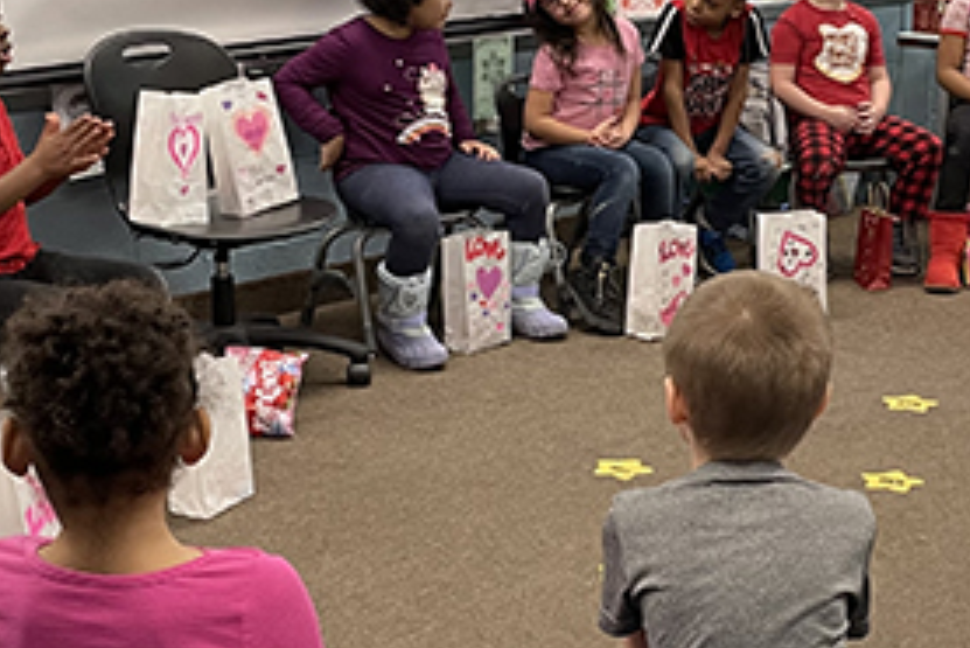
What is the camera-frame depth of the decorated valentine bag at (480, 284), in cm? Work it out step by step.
Edge pixels: (474, 229), (475, 354)
Real size across the view ≈ 31.8 cm
Size in pixels = √((475 - 474)² + (354 - 229)²) = 125 px
Focal length ≈ 2050 px
Depth = focal length × real size / size in pixels = 2050 × 31.8 / 125 = 521.5 cm
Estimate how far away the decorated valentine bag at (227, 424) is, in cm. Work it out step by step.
Edge pixels: (234, 357), (203, 521)
Real size across the view ≈ 32.9 cm
Size in pixels = √((234 - 203)² + (521 - 357)²) = 167 px
Depth = focal length × real size / size in pixels = 2050 × 32.9 / 167 = 403.9 cm
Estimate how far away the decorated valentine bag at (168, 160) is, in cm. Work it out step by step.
Edge pixels: (169, 91), (168, 230)
Real size across the view ≈ 30.9 cm
Size in pixels = √((169 - 168)² + (230 - 91)²) = 139 px
Depth = focal length × real size / size in pixels = 2050 × 30.9 / 139 = 455.7 cm
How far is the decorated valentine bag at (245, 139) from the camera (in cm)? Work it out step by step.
Edge pixels: (229, 81), (259, 214)
Real size across the view ≈ 31.5 cm
Size in pixels = √((259 - 229)² + (214 - 81)²) = 136 px
Depth = focal length × real size / size in pixels = 2050 × 31.5 / 136 = 474.8 cm
